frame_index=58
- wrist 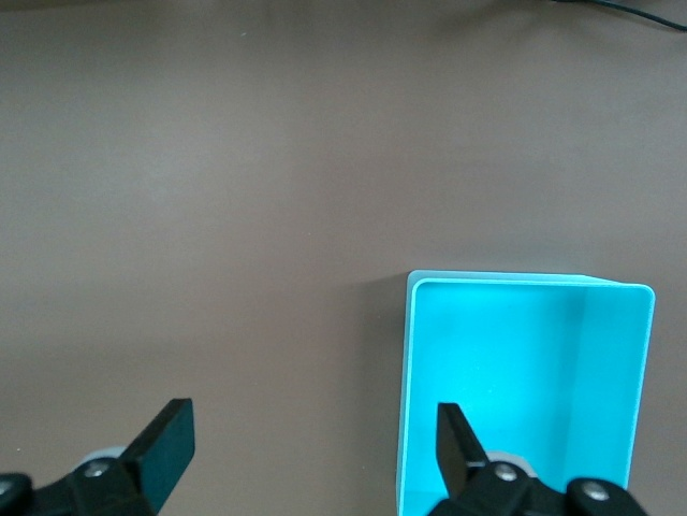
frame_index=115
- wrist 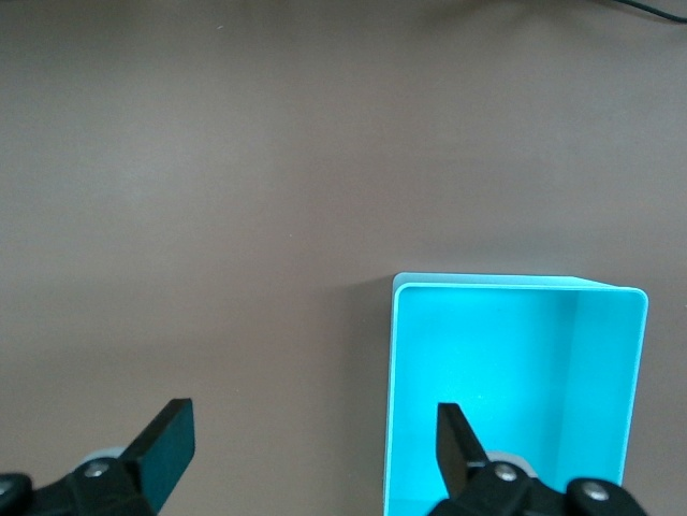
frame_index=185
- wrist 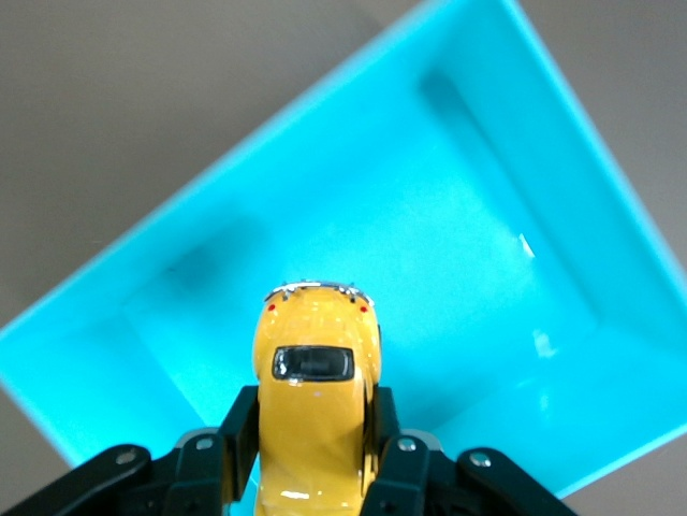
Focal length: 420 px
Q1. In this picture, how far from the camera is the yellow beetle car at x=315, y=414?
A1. About 134 millimetres.

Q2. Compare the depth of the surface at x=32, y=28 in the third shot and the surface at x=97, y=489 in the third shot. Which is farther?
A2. The surface at x=32, y=28 in the third shot lies farther out.

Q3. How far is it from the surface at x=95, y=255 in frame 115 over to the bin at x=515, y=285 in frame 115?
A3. I get 470 millimetres.

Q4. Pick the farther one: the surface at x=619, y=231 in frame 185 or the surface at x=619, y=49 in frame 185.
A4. The surface at x=619, y=49 in frame 185 is more distant.

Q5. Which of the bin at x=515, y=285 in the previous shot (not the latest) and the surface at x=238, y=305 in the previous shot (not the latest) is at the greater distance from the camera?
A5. The surface at x=238, y=305 in the previous shot (not the latest), it's more distant.

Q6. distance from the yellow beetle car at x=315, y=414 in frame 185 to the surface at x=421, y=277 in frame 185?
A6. About 182 millimetres, straight-line.

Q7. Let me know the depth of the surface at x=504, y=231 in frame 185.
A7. I'd say 292 millimetres.

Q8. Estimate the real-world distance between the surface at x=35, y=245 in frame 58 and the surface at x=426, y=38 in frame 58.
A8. About 532 millimetres.

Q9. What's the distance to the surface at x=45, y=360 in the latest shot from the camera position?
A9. The depth is 249 millimetres.

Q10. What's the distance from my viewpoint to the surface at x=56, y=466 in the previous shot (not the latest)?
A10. I'd say 530 millimetres.

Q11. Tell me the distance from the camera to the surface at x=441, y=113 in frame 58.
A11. The camera is 481 millimetres from the surface at x=441, y=113 in frame 58.

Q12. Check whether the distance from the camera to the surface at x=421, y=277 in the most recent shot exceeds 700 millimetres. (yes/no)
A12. No.

